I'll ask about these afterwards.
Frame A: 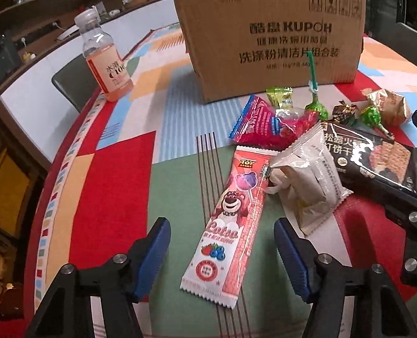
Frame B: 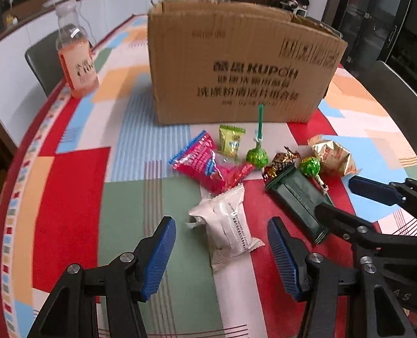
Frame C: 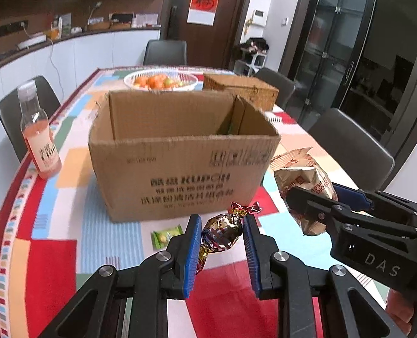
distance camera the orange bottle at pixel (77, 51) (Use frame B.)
23.1 centimetres or so.
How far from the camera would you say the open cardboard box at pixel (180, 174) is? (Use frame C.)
Approximately 23.1 centimetres.
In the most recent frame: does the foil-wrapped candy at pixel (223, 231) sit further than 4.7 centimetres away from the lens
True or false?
True
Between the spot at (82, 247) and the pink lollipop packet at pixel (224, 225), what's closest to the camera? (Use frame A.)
It's the pink lollipop packet at pixel (224, 225).
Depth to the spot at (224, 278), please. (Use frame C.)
Roughly 23.3 centimetres from the viewpoint.
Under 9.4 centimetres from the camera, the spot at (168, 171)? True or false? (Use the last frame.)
False
